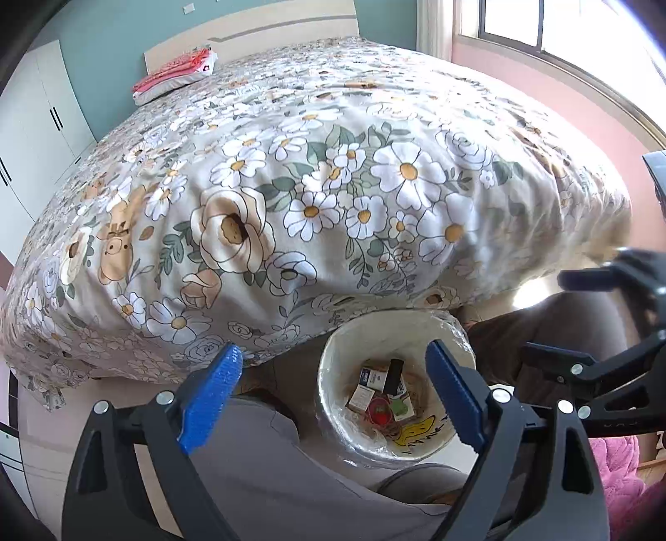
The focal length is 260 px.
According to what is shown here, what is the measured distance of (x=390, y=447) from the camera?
0.350m

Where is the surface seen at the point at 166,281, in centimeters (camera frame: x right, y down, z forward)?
(-17.7, 0.4, 22.3)

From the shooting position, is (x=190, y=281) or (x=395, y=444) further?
(x=395, y=444)

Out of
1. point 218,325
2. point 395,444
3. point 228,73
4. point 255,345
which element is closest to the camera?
point 218,325

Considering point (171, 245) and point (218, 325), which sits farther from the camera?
point (218, 325)

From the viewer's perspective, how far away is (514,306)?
0.662m

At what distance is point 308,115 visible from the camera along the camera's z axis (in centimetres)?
29.0

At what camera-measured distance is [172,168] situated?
10.79 inches

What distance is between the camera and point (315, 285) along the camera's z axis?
0.254 m

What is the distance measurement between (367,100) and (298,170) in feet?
0.661

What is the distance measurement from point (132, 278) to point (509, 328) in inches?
23.83

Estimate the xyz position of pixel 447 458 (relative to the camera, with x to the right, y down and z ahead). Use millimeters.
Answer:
(294, 480, 499)

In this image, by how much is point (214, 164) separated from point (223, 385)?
0.838 feet

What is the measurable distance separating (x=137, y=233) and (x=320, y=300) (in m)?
0.234

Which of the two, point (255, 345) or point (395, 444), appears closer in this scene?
point (255, 345)

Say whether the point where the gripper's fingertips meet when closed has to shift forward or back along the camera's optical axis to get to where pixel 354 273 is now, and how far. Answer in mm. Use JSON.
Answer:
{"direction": "forward", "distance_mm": 120}

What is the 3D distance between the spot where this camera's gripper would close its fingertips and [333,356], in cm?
29.2

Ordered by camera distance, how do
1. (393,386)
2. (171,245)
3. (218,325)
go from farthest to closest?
(393,386) > (218,325) > (171,245)

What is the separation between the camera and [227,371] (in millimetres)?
98

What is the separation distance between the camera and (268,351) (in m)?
0.364

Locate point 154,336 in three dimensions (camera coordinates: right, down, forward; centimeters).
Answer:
(-22.3, 7.4, 24.9)

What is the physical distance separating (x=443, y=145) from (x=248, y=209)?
0.221 meters

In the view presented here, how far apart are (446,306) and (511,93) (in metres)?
0.622

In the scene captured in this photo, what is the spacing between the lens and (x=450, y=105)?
0.999ft

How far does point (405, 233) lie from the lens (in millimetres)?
241

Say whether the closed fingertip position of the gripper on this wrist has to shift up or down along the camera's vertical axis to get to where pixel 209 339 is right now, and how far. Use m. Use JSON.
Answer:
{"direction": "down", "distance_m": 0.049}

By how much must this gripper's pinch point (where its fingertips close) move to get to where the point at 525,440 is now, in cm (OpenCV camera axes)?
(6.4, 2.1, -7.6)
